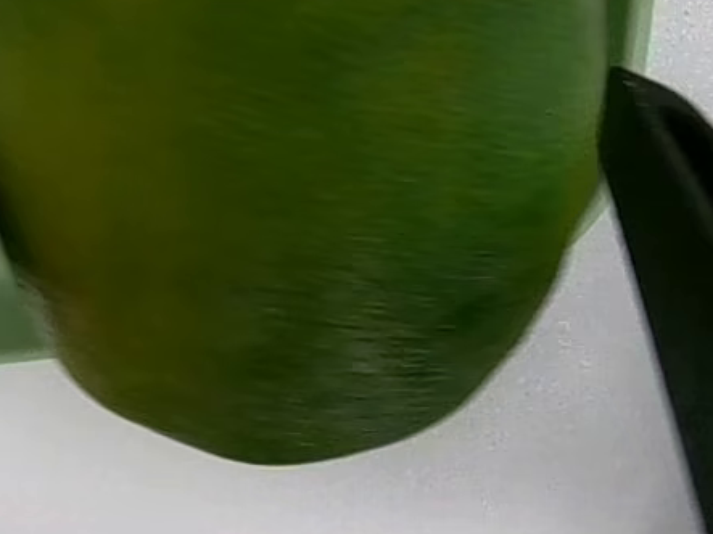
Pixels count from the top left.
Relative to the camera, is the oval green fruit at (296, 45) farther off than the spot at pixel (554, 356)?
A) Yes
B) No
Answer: B)
